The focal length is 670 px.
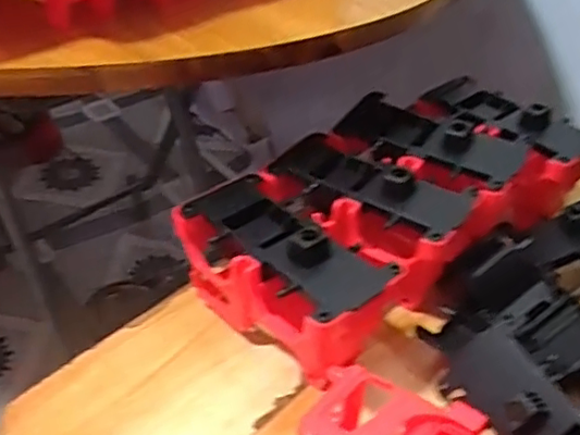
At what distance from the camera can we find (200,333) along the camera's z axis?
497mm

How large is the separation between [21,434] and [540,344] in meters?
0.34

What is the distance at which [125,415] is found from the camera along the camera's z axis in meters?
0.44

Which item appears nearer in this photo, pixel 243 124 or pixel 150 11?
pixel 150 11

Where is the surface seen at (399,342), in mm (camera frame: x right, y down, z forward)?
(81, 92, 496)

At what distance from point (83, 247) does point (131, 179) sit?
0.23m

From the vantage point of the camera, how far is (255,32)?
1.697 feet

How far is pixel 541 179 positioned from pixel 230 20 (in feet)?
0.94

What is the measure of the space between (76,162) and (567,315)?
131.4 cm

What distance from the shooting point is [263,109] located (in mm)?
1518

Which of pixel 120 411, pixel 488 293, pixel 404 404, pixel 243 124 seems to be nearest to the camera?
pixel 404 404

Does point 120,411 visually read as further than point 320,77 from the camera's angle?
No

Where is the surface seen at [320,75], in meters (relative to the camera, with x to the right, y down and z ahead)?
(0.065, -0.303, 1.436)

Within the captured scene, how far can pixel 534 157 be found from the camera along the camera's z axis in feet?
1.79

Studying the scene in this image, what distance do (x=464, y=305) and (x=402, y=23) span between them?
0.763 feet

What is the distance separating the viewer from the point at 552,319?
44.1 cm

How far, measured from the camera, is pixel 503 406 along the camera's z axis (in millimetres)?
404

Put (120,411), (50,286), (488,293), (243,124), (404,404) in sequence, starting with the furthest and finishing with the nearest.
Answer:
(243,124) > (50,286) > (488,293) > (120,411) > (404,404)

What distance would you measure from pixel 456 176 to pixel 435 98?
0.476 ft

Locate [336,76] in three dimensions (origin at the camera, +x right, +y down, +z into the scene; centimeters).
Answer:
(10.0, -30.2, 143.9)

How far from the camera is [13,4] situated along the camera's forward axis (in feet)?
1.58

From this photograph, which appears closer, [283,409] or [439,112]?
[283,409]

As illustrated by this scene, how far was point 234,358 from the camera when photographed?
1.567 ft
